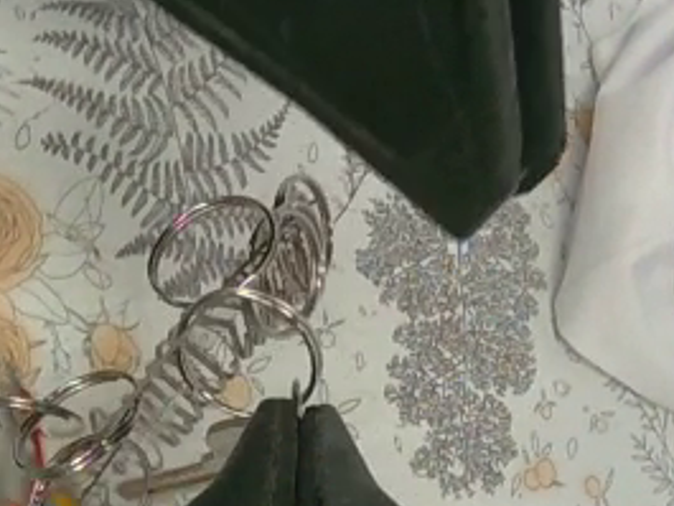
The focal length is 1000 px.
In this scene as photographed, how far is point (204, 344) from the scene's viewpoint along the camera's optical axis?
33.3cm

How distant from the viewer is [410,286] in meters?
0.381

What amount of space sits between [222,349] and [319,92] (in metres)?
0.213

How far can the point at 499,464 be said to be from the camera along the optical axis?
1.231 feet

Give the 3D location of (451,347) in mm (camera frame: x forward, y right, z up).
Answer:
(382, 43, -36)

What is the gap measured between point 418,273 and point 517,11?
249mm

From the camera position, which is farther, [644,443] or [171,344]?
[644,443]

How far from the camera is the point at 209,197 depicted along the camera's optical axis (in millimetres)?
352

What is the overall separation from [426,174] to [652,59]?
34.5 centimetres

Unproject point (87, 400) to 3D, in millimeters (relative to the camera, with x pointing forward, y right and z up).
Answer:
(308, -78, -46)

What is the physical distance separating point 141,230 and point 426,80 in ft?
0.733

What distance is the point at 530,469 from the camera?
382mm

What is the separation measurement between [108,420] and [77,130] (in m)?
0.099

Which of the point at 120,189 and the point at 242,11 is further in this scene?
the point at 120,189

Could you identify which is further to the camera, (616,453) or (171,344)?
(616,453)

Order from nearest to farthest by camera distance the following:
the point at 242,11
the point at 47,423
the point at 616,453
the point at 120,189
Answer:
the point at 242,11
the point at 47,423
the point at 120,189
the point at 616,453

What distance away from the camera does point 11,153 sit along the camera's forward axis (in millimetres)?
322

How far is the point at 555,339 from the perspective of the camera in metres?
0.408

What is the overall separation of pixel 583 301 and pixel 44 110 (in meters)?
0.217

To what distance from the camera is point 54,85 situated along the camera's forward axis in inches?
13.26

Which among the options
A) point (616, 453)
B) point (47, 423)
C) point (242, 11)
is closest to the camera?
point (242, 11)

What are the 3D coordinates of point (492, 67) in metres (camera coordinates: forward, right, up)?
(0.124, 0.019, 0.023)

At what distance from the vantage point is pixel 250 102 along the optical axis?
1.226ft
